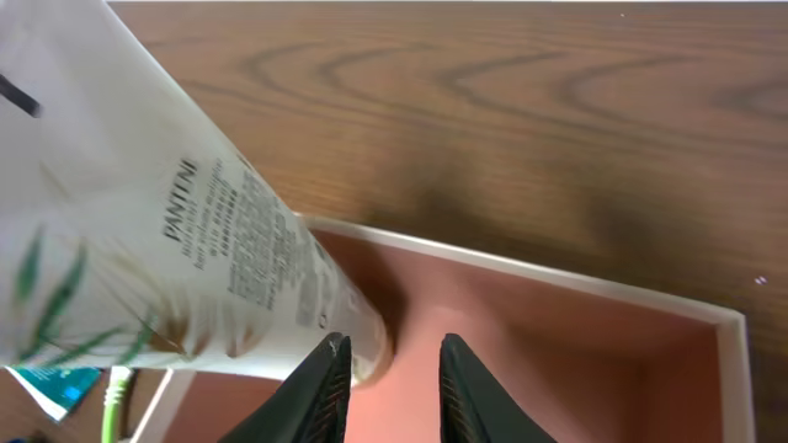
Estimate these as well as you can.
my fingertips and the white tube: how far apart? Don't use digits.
Two inches.
